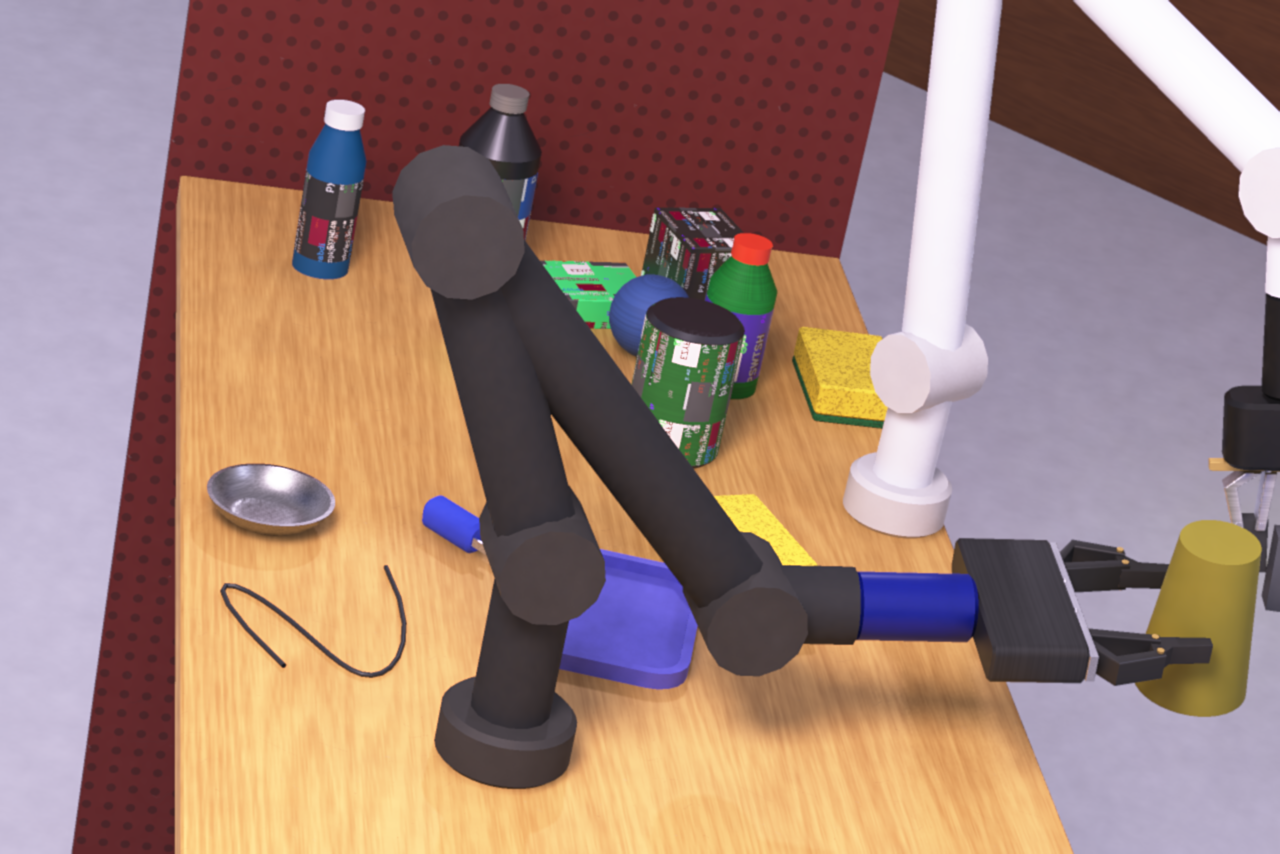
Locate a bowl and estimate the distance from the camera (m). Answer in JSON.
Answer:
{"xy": [270, 498], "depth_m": 2.460}

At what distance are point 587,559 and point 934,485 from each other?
0.538 meters

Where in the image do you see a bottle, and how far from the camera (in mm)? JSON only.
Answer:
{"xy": [331, 194], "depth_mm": 2780}

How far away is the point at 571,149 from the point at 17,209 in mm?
2157

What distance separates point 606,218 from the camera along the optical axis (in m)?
3.051

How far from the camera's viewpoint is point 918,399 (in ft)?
8.344

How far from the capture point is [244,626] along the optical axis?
2301 mm

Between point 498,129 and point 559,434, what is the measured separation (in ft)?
0.995

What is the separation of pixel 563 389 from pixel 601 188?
96.0 cm

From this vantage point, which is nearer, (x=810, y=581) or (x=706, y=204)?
(x=810, y=581)

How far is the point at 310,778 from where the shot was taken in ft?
7.085

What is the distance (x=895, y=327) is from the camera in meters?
5.217

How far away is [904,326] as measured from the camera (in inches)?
100.69

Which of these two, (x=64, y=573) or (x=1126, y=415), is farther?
(x=1126, y=415)

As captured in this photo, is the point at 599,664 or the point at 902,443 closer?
the point at 599,664

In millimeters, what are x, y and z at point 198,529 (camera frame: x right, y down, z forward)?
(-300, 70, 2411)

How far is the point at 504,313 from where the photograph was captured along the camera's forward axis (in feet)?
6.737

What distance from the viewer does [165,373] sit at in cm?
307.0

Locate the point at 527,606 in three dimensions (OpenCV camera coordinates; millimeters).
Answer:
(-68, 108, 2135)
